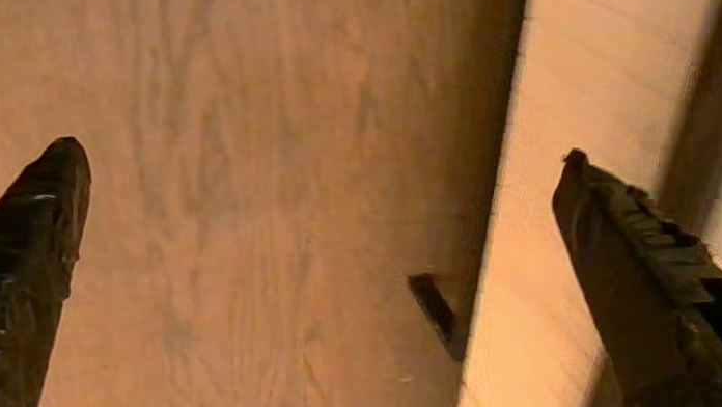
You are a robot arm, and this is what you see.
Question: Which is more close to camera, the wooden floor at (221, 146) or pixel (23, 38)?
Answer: pixel (23, 38)

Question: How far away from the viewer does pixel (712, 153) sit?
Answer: 264 millimetres

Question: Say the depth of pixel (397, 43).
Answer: 501 millimetres

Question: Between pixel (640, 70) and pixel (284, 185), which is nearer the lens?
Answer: pixel (640, 70)

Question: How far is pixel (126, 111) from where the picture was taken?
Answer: 455 millimetres

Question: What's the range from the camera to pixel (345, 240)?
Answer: 579 millimetres

